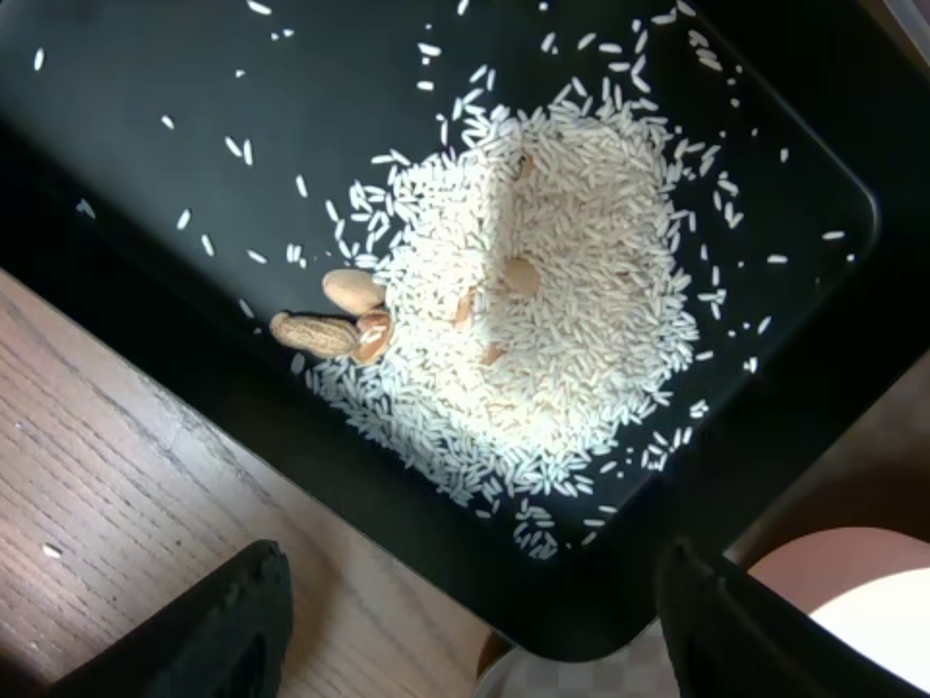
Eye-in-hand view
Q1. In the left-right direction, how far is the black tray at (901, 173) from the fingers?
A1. Right: 12.9 centimeters

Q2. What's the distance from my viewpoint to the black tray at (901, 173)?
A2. 18.5 centimeters

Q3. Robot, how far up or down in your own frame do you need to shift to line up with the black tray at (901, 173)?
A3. Up: 3.8 centimeters

